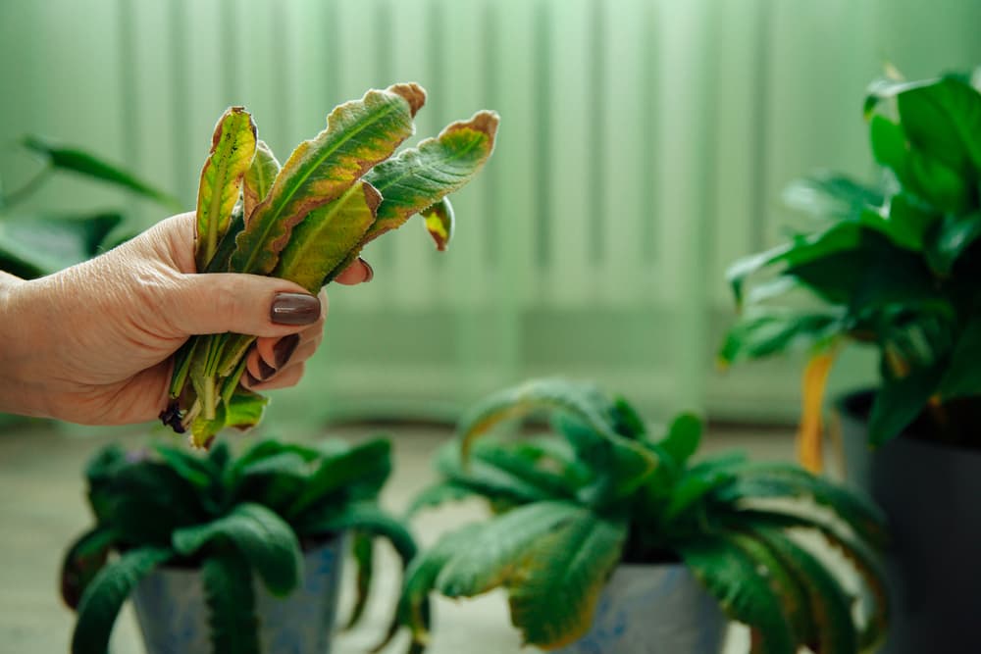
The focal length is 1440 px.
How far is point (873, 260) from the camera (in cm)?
95.4
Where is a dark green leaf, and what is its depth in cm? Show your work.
Position in the image: (97, 169)
Edge pixels: (25, 139), (180, 204)
Size in pixels = √((180 − 25)² + (204 − 139)²) = 168 px
Real size ≈ 12.5 cm
Distance from the camera = focal length × real size ÷ size in pixels = 1440 × 12.5 ÷ 168 = 107.1 cm
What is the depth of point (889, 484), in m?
0.984
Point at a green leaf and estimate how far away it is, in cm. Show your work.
Position in the image: (325, 171)
Edge pixels: (231, 267), (413, 84)
Size in pixels = √((413 − 231)² + (267 − 84)²) = 258 px
Real size ≈ 10.7 cm
Distance from the camera = focal length × real size ÷ size in pixels = 1440 × 10.7 ÷ 258 = 59.7 cm
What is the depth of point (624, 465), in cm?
91.5
